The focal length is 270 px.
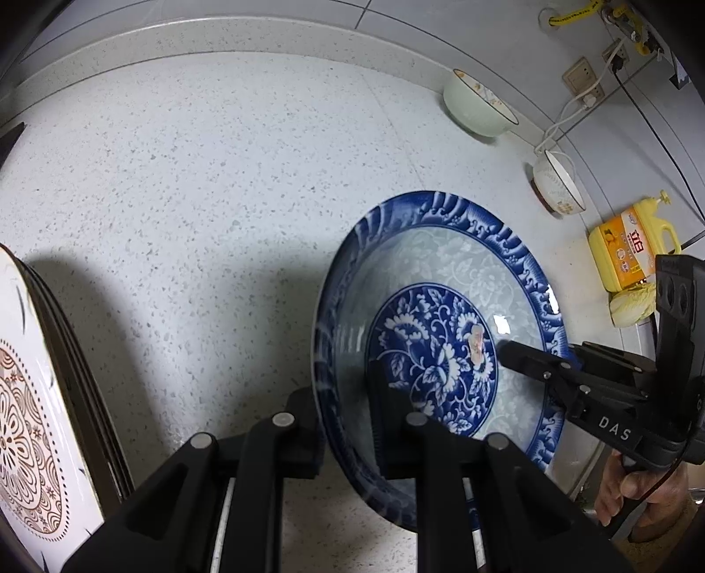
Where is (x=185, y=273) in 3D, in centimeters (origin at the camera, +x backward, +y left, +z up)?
(-11.6, 7.9, 1.1)

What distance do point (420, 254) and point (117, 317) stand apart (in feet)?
0.515

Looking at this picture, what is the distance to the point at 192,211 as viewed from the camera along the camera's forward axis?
0.126 m

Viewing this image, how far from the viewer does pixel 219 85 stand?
165mm

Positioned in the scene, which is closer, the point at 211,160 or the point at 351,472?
the point at 351,472

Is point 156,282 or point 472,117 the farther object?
point 472,117

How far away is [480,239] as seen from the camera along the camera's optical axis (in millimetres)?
146

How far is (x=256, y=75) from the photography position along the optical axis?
0.605 feet

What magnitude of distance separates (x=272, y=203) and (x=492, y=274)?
0.459 feet

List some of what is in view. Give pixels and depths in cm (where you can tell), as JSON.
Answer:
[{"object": "large blue-and-white floral bowl", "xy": [445, 318], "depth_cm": 14.7}, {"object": "white patterned bowl", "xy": [558, 187], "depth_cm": 26.4}, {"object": "pale green bowl", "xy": [478, 108], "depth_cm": 23.6}, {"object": "cloth", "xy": [630, 304]}, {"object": "yellow detergent bottle", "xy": [630, 249]}]

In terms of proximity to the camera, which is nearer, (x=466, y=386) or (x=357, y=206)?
(x=466, y=386)

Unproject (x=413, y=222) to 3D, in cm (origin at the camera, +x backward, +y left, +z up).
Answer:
(-12.6, -3.2, 3.6)

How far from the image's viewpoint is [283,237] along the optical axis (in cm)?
14.2

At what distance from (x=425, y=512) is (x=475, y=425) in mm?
113

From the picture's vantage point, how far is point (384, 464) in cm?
6.6

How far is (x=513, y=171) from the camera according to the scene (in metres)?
0.308

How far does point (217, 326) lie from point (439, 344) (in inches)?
4.51

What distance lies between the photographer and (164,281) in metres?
0.110
